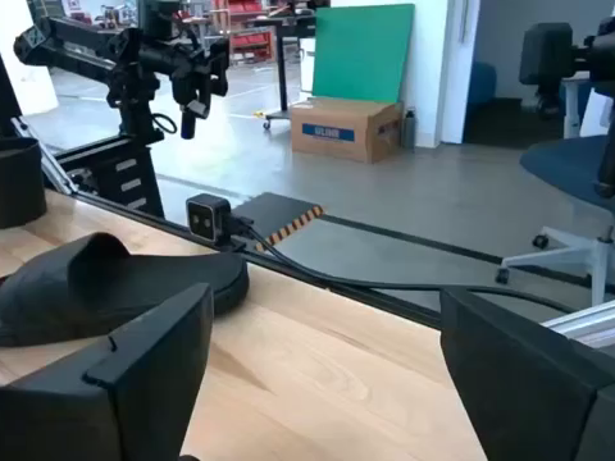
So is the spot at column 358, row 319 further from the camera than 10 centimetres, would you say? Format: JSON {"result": true}
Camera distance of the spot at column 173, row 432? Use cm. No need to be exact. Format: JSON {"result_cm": 8}
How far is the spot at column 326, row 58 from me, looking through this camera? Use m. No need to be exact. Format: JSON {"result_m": 3.22}
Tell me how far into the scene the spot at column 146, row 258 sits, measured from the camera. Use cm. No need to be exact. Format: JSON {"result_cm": 42}
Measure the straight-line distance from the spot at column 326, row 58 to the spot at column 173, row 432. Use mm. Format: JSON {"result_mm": 3435}
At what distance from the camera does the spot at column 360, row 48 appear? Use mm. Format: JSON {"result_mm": 3051}
